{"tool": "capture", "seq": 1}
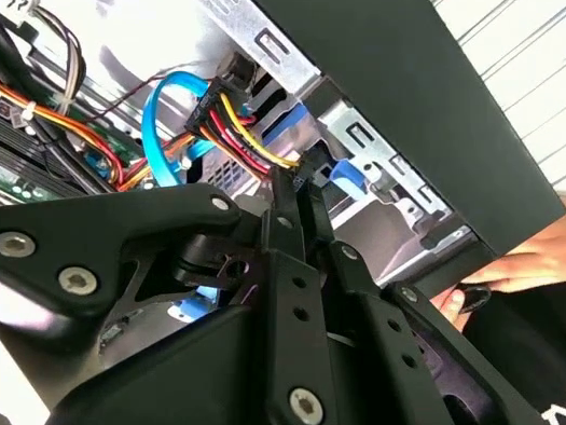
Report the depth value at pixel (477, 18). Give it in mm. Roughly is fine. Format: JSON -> {"result_mm": 316}
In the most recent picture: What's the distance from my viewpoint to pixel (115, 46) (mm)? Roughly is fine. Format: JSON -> {"result_mm": 285}
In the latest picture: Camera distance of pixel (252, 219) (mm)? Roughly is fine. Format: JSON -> {"result_mm": 125}
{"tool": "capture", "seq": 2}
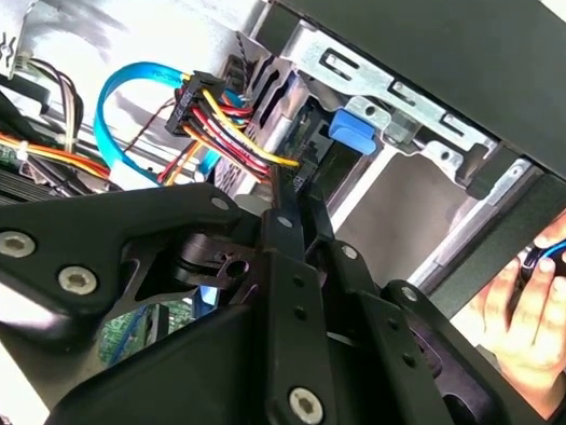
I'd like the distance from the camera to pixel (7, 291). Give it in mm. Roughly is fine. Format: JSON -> {"result_mm": 62}
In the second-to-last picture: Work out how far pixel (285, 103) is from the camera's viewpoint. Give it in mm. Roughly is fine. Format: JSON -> {"result_mm": 226}
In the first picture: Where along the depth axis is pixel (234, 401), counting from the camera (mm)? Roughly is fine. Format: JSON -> {"result_mm": 67}
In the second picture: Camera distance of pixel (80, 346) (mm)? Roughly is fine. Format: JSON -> {"result_mm": 69}
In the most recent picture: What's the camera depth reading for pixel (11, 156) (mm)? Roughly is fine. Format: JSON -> {"result_mm": 286}
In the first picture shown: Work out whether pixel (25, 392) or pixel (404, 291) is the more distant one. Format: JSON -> {"result": "pixel (404, 291)"}
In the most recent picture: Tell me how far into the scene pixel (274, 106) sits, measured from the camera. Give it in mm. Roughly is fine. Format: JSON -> {"result_mm": 194}
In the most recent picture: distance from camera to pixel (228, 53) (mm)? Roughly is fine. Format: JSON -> {"result_mm": 284}
